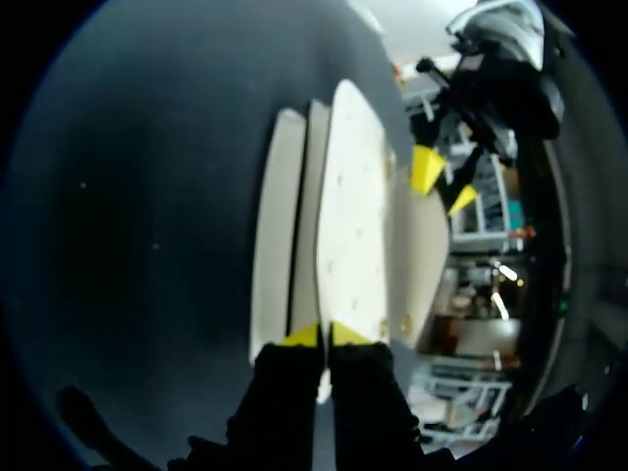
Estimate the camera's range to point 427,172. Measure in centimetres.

Around 15.1 cm.

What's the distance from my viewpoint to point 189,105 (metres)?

Around 0.087 m.

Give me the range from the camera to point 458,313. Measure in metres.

Around 3.233 m.

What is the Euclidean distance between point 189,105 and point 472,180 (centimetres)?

Around 24.1 cm.

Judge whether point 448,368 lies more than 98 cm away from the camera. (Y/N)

Y.

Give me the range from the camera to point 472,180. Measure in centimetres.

Around 16.1 cm.

